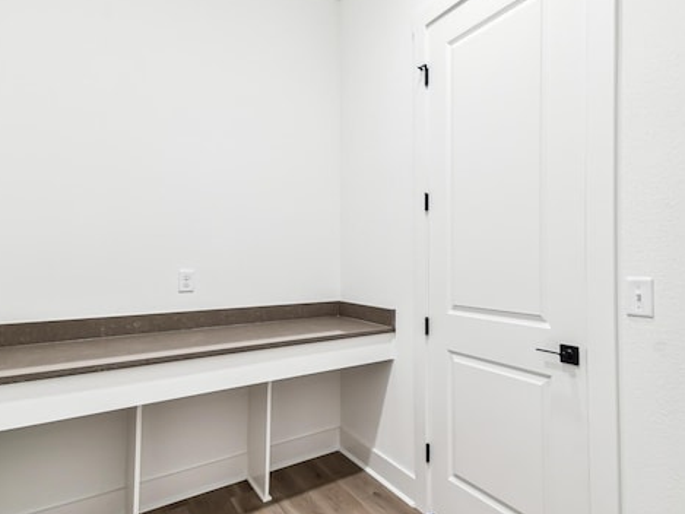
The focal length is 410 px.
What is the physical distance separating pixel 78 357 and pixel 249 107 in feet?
5.07

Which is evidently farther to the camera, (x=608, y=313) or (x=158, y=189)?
(x=158, y=189)

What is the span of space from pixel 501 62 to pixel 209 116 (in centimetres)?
155

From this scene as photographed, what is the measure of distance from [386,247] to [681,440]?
5.01 ft

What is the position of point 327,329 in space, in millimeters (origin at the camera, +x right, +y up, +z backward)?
(-69, -394, -2253)

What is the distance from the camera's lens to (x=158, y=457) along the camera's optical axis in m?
2.18

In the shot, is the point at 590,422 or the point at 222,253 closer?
the point at 590,422

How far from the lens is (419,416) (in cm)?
199

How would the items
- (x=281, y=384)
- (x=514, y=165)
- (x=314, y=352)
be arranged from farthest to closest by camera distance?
(x=281, y=384), (x=314, y=352), (x=514, y=165)

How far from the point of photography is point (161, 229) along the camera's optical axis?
2.23 metres

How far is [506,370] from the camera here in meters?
1.56

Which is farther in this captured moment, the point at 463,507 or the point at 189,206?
the point at 189,206

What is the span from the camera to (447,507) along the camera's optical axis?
1.81m

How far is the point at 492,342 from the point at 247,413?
4.85 feet

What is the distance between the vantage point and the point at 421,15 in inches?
78.5

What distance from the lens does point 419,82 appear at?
6.60ft

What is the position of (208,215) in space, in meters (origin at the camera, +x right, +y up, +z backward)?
(-0.72, 0.22, -2.35)

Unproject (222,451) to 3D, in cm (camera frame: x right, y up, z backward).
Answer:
(-64, -107, -233)

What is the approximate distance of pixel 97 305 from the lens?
208 centimetres

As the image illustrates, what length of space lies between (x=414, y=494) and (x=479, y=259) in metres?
1.24

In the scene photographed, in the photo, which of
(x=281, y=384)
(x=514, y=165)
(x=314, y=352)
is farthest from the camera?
(x=281, y=384)

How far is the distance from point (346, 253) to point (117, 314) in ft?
4.20

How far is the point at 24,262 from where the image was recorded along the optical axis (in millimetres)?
1953
